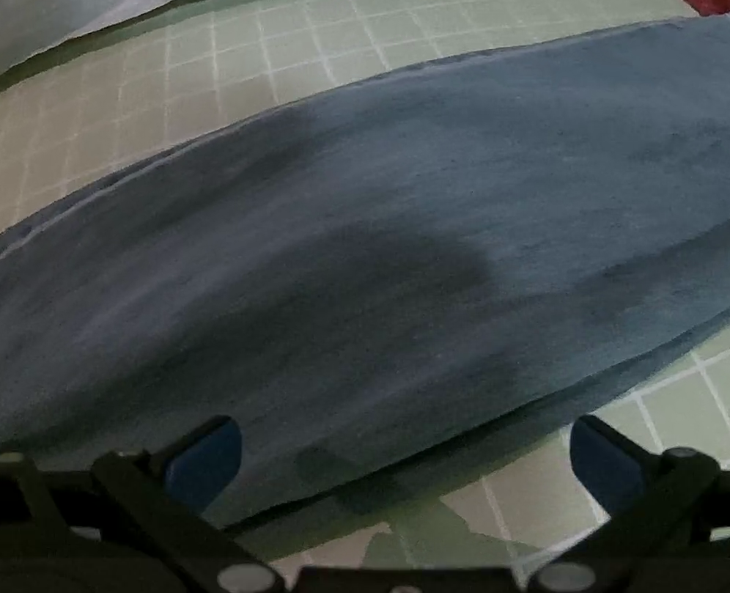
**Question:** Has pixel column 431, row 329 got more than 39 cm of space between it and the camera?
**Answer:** no

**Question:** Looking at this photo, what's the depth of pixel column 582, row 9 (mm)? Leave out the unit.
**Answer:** 361

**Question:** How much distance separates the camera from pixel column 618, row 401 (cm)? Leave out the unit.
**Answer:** 20.6

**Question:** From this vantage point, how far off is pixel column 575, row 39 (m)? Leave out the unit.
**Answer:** 0.304

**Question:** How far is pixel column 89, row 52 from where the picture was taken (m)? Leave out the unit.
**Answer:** 0.386

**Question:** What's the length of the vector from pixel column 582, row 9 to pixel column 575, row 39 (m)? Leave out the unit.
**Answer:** 0.090

